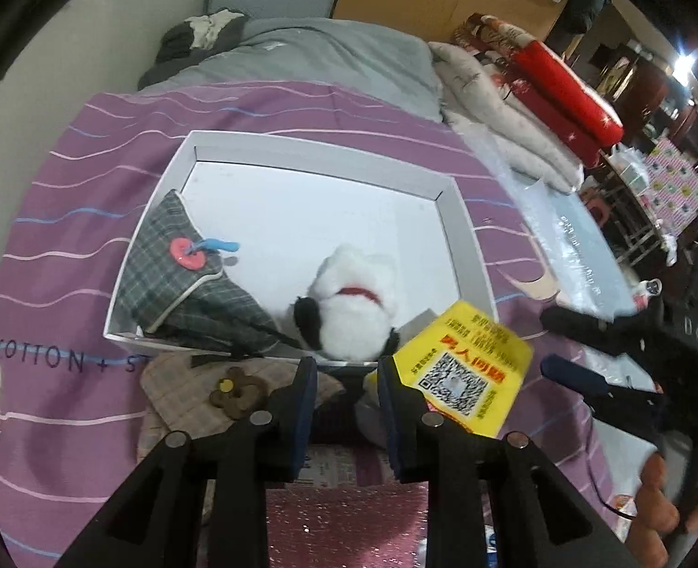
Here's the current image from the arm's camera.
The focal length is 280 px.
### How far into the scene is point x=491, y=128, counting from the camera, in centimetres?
Around 60.3 cm.

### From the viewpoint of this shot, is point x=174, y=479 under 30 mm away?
Nope.

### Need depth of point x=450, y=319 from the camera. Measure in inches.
Roughly 6.5 in.

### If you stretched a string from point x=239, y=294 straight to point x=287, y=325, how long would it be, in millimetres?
About 44 mm, straight-line.

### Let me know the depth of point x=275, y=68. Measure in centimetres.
The depth is 39.1 cm.

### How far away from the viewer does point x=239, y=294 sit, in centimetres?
About 15.8 cm from the camera.

